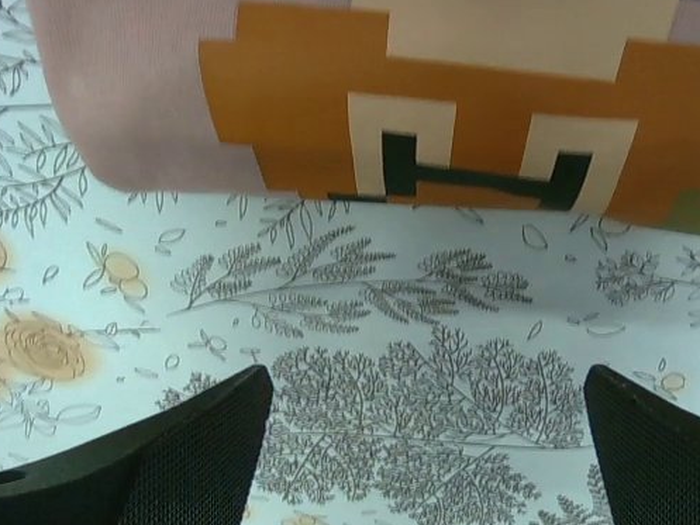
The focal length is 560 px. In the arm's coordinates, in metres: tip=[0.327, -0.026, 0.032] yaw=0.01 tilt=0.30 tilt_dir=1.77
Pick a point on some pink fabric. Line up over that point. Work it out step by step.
Pink fabric: pixel (119, 28)
Going straight down, the gripper lands at: (432, 324)
Error right in the picture ≈ -0.057 m
Error up in the picture ≈ 0.086 m
Picture right, in the arm's axes = (cos(yaw), sin(yaw)) = (cos(0.01), sin(0.01)) = (1.000, 0.010)
Picture up, in the arm's axes = (-sin(yaw), cos(yaw)) = (-0.010, 1.000)
Move = error right × picture right + error up × picture up = -0.057 × (1.000, 0.010) + 0.086 × (-0.010, 1.000) = (-0.058, 0.085) m
Goal = tip + move = (0.327, -0.026) + (-0.058, 0.085) = (0.269, 0.059) m
Distance to move = √((-0.058)² + 0.085²) = 0.103 m
Lined up already (within 0.02 m)? 0.103 ≥ 0.02, so no
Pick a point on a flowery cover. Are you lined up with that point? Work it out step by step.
Flowery cover: pixel (428, 503)
Going straight down, the gripper lands at: (432, 324)
Error right in the picture ≈ -0.002 m
Error up in the picture ≈ -0.090 m
Picture right, in the arm's axes = (cos(yaw), sin(yaw)) = (cos(0.01), sin(0.01)) = (1.000, 0.010)
Picture up, in the arm's axes = (-sin(yaw), cos(yaw)) = (-0.010, 1.000)
Move = error right × picture right + error up × picture up = -0.002 × (1.000, 0.010) + (-0.090) × (-0.010, 1.000) = (-0.001, -0.090) m
Goal = tip + move = (0.327, -0.026) + (-0.001, -0.090) = (0.326, -0.116) m
Distance to move = √((-0.001)² + (-0.090)²) = 0.090 m
Lined up (within 0.02 m)? 0.090 ≥ 0.02, so no
